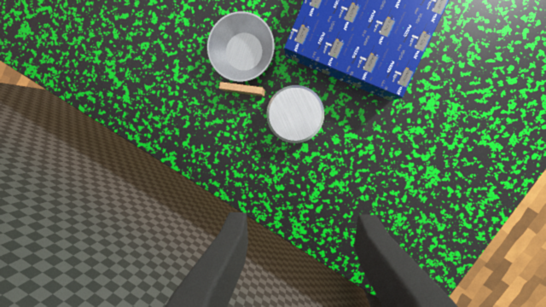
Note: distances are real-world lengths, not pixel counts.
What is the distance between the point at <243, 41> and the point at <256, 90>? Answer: roughly 9 cm
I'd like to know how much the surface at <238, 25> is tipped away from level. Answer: roughly 54 deg
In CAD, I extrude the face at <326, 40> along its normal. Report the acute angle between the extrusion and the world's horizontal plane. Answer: roughly 90 deg
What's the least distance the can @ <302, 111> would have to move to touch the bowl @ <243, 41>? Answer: roughly 4 cm
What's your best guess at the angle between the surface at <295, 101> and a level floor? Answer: roughly 0 deg
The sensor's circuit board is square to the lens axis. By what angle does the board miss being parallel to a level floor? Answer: roughly 7 deg
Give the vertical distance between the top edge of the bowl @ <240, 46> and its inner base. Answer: roughly 3 cm
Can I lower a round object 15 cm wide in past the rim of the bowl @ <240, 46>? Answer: no
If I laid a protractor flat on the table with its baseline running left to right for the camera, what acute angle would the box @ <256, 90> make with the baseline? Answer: roughly 8 deg
